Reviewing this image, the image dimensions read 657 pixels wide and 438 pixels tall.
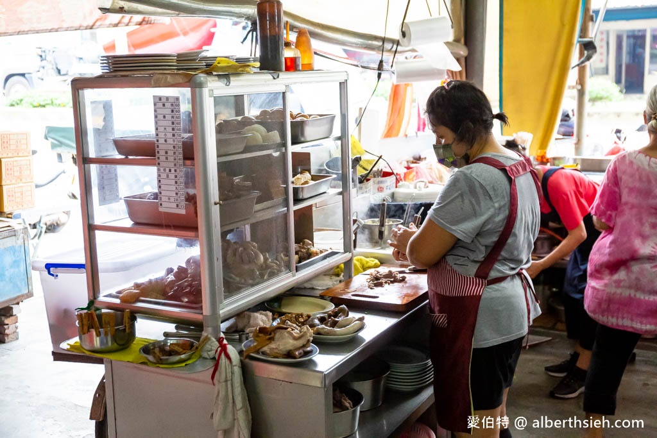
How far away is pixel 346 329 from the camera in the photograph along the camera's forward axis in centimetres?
253

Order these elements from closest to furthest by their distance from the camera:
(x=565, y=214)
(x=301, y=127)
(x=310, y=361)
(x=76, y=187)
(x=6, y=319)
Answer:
(x=310, y=361) < (x=301, y=127) < (x=565, y=214) < (x=6, y=319) < (x=76, y=187)

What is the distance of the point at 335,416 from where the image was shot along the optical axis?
2.40 meters

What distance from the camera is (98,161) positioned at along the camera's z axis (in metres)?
2.47

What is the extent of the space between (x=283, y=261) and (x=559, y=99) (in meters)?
4.42

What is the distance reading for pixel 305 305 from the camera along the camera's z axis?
295 cm

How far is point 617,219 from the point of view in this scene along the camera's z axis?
3.07 meters

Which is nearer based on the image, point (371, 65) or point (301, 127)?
point (301, 127)

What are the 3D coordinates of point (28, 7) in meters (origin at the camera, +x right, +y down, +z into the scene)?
(-1.83, -1.29, 3.88)

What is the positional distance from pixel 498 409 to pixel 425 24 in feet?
8.36

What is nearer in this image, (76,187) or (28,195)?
(28,195)

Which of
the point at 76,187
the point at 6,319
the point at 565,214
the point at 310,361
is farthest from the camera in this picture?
the point at 76,187

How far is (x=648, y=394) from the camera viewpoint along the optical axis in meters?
4.18

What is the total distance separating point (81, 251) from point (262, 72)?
1.98m

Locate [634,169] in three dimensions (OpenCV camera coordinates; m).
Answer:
(1.42, -0.23, 2.96)

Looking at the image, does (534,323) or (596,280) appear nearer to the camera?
(596,280)

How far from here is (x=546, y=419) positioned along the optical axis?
3895 mm

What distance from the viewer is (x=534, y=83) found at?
6.27 metres

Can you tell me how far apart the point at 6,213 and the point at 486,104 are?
4586mm

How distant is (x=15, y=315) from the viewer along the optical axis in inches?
212

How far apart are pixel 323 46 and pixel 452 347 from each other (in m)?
4.43

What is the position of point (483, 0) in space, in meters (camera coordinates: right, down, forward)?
(1.51, -2.13, 6.21)

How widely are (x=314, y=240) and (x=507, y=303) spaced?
42.4 inches
